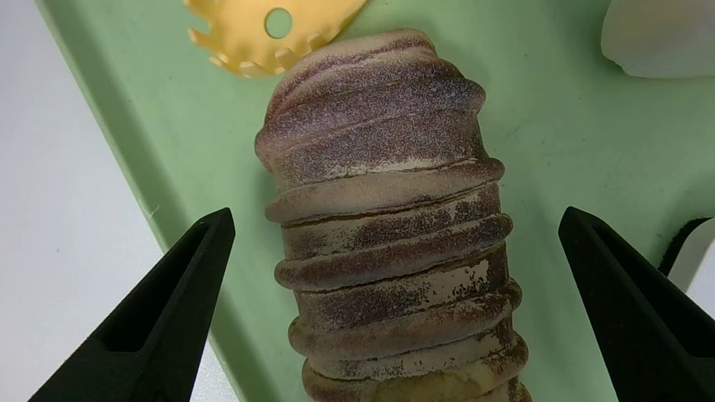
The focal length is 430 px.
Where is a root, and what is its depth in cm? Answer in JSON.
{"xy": [394, 264], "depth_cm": 10.9}
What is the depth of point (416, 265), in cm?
11.0
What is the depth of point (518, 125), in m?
0.15
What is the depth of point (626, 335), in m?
0.09
